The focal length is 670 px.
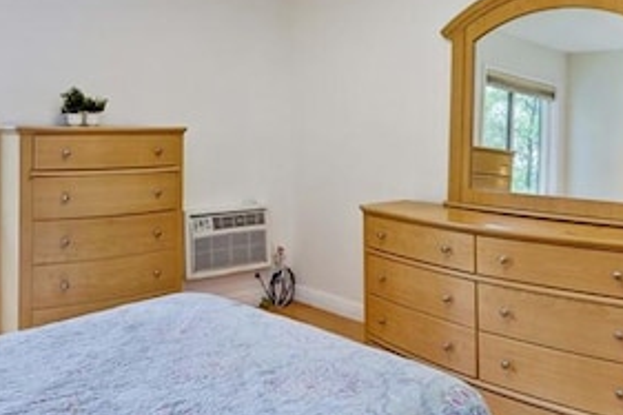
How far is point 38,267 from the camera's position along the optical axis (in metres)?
3.23

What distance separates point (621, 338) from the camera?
2.71m

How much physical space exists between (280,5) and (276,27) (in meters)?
0.17

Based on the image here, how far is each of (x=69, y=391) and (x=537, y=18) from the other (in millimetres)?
2740

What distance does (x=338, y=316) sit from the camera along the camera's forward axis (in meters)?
4.51

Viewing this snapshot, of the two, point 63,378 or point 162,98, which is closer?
point 63,378

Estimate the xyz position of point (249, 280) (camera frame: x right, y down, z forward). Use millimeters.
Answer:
(-446, 485, 4733)

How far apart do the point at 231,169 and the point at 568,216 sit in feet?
7.17

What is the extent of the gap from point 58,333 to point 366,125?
8.69 ft

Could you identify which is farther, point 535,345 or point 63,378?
point 535,345

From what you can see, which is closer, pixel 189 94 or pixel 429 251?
pixel 429 251

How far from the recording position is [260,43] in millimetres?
4575

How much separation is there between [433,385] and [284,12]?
352cm

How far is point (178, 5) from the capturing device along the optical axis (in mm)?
4107

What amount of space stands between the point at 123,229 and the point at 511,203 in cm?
197

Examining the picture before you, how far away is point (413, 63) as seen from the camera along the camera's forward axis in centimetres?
394

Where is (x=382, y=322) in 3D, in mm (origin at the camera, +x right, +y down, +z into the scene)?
(351, 574, 3620)

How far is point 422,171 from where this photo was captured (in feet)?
13.0

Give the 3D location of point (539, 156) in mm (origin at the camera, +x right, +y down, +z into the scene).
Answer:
(1092, -265, 3352)

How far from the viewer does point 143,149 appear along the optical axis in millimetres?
3517

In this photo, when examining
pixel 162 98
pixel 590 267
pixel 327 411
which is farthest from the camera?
pixel 162 98

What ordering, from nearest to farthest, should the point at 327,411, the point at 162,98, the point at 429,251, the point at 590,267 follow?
1. the point at 327,411
2. the point at 590,267
3. the point at 429,251
4. the point at 162,98

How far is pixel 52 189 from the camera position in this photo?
3.24 m
